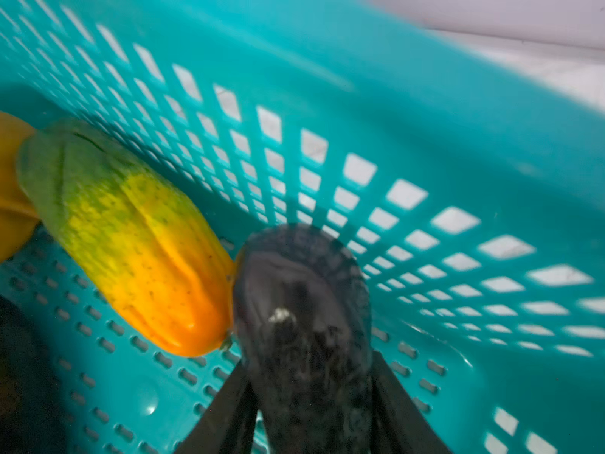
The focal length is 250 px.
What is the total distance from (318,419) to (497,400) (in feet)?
0.314

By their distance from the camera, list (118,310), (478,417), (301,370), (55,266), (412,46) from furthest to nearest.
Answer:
(55,266), (478,417), (118,310), (301,370), (412,46)

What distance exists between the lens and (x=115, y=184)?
0.099m

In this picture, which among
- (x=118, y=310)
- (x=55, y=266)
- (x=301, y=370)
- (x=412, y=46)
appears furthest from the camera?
(x=55, y=266)

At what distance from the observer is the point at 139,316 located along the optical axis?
0.091 m

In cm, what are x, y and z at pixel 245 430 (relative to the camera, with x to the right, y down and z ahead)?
(-1.7, 5.8, 7.9)

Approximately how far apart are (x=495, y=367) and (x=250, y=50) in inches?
5.77

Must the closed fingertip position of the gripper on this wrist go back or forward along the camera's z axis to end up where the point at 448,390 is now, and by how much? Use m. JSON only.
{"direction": "forward", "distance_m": 0.028}

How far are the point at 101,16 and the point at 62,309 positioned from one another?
5.82 inches

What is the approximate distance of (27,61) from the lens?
10.3cm

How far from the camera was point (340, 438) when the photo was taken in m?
0.066

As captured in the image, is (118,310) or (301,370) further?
(118,310)

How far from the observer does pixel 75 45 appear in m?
0.071

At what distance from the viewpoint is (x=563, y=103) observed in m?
0.034

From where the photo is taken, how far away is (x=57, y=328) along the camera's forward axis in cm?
13.9

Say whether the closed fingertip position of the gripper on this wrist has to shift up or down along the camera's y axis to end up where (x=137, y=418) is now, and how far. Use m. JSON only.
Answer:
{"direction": "down", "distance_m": 0.041}

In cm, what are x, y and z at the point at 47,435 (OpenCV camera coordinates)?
(-11.4, 8.7, 11.9)

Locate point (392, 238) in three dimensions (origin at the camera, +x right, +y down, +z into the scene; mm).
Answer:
(25, 3, 71)

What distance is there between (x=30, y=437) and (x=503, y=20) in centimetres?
31.8

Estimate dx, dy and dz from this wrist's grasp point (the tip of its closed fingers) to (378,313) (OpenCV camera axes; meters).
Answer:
(0.038, -0.006, 0.035)

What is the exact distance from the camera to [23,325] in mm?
126

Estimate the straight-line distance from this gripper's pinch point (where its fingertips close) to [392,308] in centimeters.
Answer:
5.3

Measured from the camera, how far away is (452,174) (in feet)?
0.136

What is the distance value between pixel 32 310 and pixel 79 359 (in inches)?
1.46

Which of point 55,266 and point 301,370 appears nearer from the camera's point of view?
point 301,370

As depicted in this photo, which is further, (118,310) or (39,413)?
(39,413)
